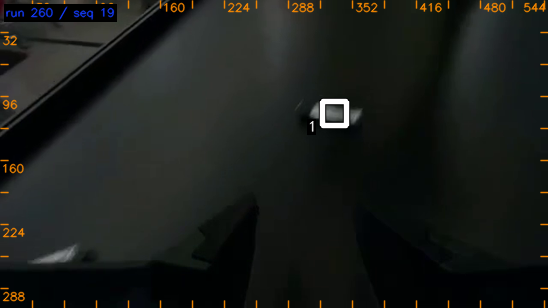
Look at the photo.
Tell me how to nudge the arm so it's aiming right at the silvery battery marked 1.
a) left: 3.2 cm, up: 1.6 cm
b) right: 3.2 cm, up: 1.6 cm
b) right: 3.2 cm, up: 1.6 cm
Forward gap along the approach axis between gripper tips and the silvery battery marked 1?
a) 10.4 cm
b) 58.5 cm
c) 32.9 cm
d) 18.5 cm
a) 10.4 cm
